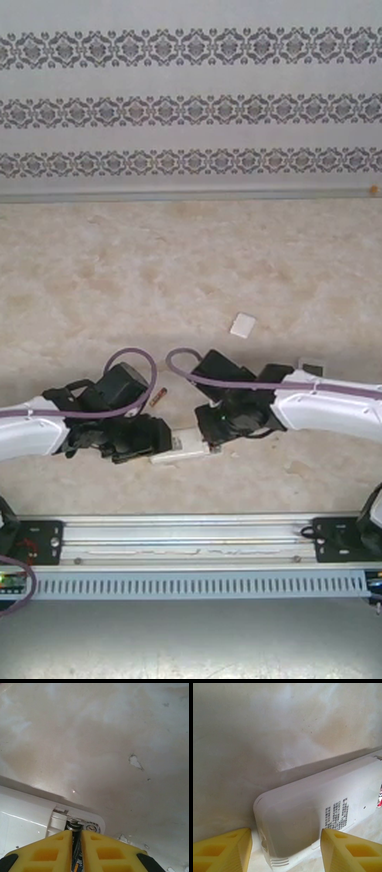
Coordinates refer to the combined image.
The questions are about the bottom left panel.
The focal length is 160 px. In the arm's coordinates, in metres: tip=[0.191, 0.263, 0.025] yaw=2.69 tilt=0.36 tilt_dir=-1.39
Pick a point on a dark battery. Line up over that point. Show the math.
Dark battery: at (76, 850)
Spot straight below the gripper: (80, 832)
Error right in the image ≈ -0.003 m
Error up in the image ≈ -0.012 m
Image right, in the arm's axes = (cos(yaw), sin(yaw)) = (cos(2.69), sin(2.69)) = (-0.900, 0.436)
Image up, in the arm's axes = (-sin(yaw), cos(yaw)) = (-0.436, -0.900)
Move = error right × image right + error up × image up = -0.003 × (-0.900, 0.436) + (-0.012) × (-0.436, -0.900) = (0.008, 0.009) m
Goal = tip + move = (0.191, 0.263) + (0.008, 0.009) = (0.199, 0.272) m
Distance to move = √(0.008² + 0.009²) = 0.012 m
Lined up to begin with (within 0.02 m)? 0.012 < 0.02, so yes
